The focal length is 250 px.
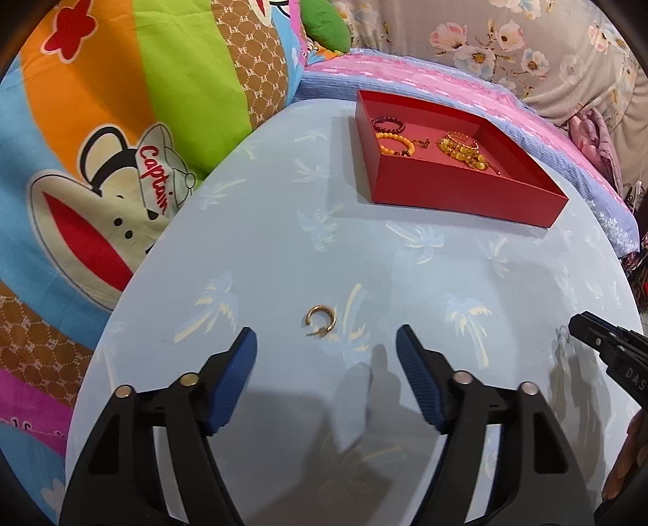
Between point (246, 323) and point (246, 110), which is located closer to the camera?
point (246, 323)

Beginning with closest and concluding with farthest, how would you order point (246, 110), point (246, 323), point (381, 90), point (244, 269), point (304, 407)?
point (304, 407) → point (246, 323) → point (244, 269) → point (246, 110) → point (381, 90)

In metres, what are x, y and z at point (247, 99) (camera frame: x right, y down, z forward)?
(-0.105, -0.225, 0.278)

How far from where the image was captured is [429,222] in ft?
0.662

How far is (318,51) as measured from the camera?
573 millimetres

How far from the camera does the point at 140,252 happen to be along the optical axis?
199 millimetres

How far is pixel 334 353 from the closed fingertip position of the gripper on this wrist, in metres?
0.017

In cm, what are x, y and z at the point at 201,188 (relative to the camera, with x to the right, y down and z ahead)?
(-12.1, -7.3, 21.8)

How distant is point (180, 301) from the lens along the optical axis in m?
0.145

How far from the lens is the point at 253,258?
170mm

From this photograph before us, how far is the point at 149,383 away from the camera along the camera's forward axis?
0.109m

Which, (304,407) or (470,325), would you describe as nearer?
(304,407)

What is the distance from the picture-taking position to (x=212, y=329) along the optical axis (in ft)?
0.447

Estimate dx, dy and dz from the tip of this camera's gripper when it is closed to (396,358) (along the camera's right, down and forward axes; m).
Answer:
(0.042, 0.020, 0.001)

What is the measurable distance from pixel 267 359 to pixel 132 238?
0.181 m

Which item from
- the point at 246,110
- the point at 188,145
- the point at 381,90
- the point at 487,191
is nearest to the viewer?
the point at 487,191

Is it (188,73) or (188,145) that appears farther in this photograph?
(188,145)

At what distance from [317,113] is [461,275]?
33.4cm

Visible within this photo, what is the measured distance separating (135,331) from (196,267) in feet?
0.215

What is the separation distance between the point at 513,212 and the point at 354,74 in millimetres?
474

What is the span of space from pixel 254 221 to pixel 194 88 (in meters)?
0.177

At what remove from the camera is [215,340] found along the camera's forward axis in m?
0.133

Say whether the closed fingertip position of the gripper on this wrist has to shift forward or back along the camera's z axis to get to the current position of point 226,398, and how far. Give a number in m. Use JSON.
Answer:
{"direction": "back", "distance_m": 0.057}

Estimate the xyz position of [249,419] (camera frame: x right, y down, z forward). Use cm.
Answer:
(-3.9, 8.2, 10.7)

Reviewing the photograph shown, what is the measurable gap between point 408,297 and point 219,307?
0.121m

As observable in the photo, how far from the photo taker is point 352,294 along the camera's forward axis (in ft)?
0.513

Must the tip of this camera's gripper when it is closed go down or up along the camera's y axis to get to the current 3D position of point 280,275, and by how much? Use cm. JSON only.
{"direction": "up", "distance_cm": 2.6}
